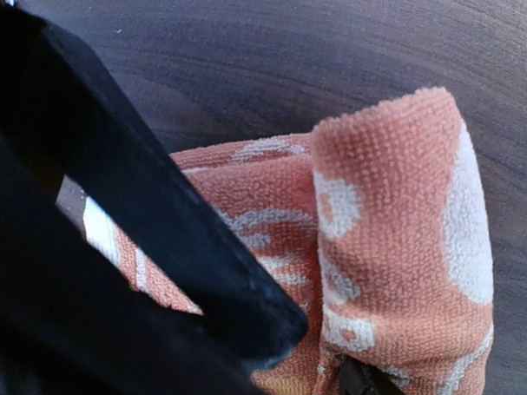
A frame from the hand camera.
fingers to the orange towel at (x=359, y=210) how far
(Unit: centimetres) Round it. Leave out the unit. Answer: 7
